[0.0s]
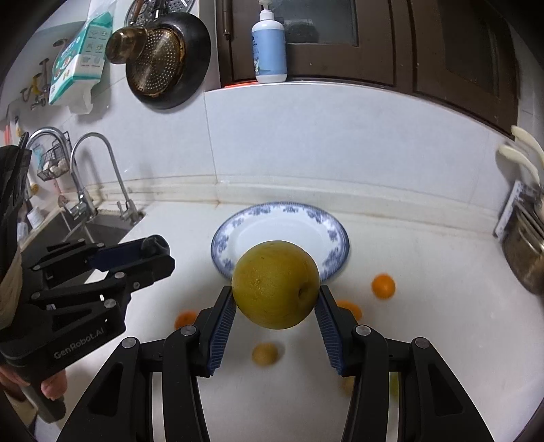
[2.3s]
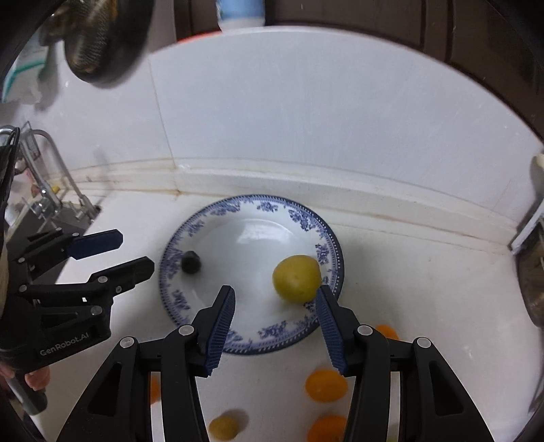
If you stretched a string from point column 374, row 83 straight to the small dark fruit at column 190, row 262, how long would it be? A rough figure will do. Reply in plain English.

29 centimetres

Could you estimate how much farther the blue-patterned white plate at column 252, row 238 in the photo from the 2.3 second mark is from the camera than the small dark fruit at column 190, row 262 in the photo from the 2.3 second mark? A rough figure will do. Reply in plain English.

I'd say 4 centimetres.

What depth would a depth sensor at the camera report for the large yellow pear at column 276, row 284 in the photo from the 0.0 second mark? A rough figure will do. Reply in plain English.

9 centimetres.

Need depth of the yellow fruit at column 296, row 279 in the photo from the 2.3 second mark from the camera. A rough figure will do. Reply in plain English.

19 centimetres from the camera.

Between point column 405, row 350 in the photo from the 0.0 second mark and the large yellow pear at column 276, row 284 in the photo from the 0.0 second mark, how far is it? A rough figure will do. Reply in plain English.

Around 6 centimetres, point to point.

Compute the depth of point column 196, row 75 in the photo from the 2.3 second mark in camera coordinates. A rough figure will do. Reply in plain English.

Somewhere near 19 centimetres.

